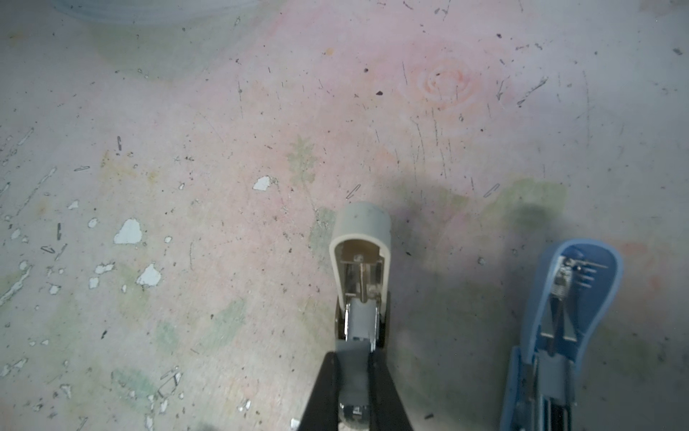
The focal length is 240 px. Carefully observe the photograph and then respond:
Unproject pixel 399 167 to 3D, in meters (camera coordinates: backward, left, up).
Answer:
(-0.159, -0.033, 0.035)

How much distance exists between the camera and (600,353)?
12.7 centimetres

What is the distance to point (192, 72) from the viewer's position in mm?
192

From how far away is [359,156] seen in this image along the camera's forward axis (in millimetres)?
163

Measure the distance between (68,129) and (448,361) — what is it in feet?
1.045

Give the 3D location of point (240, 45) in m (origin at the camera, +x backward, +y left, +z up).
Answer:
(-0.192, 0.087, 0.133)

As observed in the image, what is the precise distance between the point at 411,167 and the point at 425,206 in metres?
0.026

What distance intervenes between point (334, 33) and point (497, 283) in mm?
199

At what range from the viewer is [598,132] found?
150 millimetres

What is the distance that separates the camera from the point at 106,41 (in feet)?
0.683

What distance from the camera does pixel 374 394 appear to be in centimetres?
7.2

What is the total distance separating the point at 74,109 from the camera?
0.197 meters

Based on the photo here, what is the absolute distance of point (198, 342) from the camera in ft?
0.493

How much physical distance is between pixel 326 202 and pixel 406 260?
6.1cm

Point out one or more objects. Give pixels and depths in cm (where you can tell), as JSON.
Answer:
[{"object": "open cream plastic stapler", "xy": [360, 231]}, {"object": "blue open stapler", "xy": [574, 298], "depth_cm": 11.8}]

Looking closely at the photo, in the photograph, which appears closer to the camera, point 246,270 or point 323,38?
point 246,270

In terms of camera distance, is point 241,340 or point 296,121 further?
point 296,121
